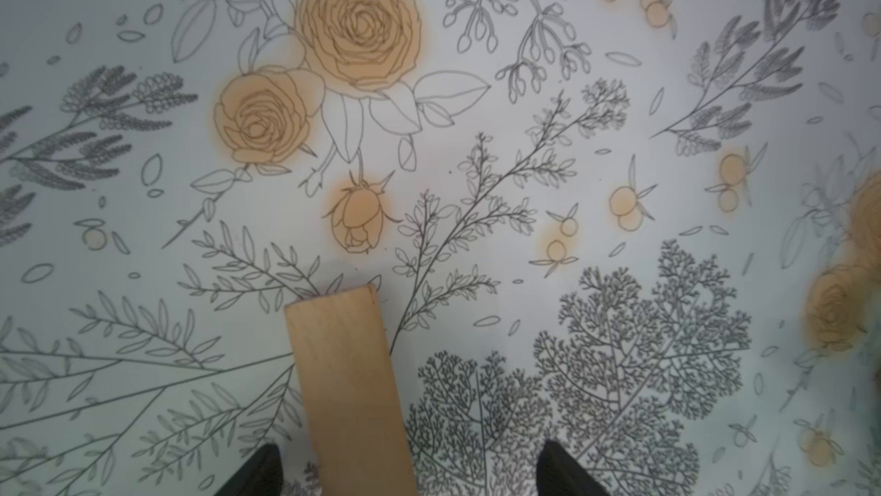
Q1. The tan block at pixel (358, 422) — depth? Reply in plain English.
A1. Judging by eye, the tan block at pixel (358, 422) is 8.9 cm from the camera.

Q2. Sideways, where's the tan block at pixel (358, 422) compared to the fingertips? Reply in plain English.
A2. The left/right gap between the gripper fingers and the tan block at pixel (358, 422) measures 1.2 cm left.

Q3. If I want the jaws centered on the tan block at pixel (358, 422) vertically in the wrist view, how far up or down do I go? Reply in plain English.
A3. To line the gripper up with the tan block at pixel (358, 422) in its own frame, it must move 1.4 cm up.

